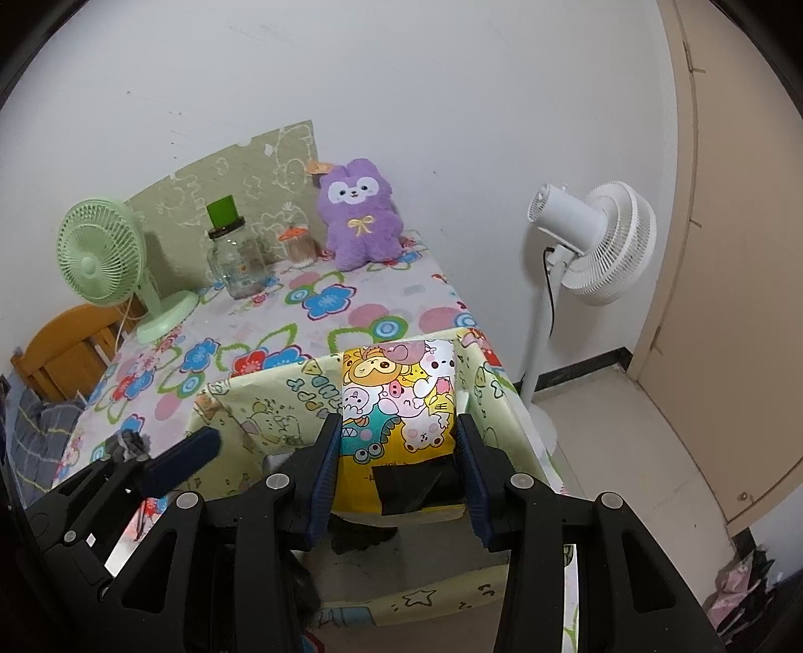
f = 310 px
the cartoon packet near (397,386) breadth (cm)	4.0
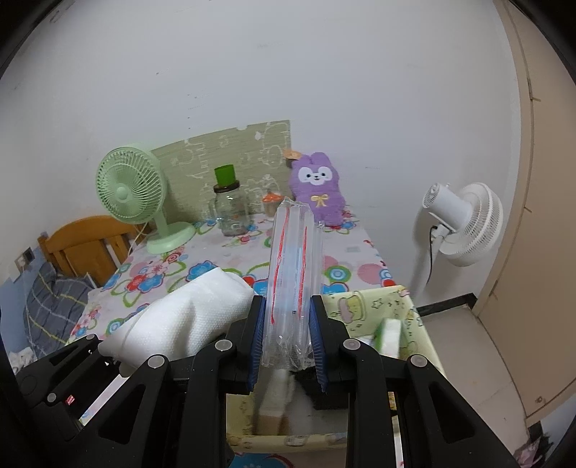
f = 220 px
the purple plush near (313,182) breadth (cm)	11.9
